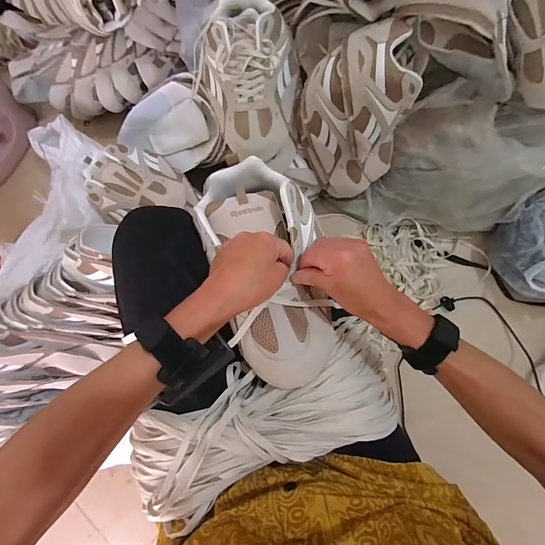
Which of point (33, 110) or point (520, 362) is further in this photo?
point (33, 110)

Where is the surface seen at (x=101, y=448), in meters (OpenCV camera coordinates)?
(-0.101, 0.105, 0.183)

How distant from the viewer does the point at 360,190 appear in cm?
63.6

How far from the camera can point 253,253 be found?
255 mm

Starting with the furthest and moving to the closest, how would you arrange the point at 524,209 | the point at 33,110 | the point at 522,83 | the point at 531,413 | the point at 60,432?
1. the point at 33,110
2. the point at 524,209
3. the point at 522,83
4. the point at 531,413
5. the point at 60,432

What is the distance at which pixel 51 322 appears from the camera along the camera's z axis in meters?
0.540

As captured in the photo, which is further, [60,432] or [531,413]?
[531,413]

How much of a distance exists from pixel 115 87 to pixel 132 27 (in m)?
0.128

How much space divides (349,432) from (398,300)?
0.451ft

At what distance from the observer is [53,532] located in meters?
0.770

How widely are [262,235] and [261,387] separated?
7.03 inches

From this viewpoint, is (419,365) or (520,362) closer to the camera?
(419,365)

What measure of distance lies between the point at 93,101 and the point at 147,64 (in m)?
0.158

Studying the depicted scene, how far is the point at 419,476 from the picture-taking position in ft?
1.015

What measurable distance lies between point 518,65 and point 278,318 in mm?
545

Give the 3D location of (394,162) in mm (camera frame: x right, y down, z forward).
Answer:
(250, -225, 629)

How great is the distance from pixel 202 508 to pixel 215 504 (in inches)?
0.53

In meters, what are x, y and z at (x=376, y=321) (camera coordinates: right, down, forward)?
(0.102, 0.048, 0.302)

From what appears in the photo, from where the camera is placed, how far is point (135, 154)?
0.637 m

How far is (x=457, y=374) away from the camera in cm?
28.0

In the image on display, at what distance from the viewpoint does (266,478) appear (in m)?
0.316

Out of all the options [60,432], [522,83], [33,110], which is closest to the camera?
[60,432]

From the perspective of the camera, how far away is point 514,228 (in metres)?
0.591
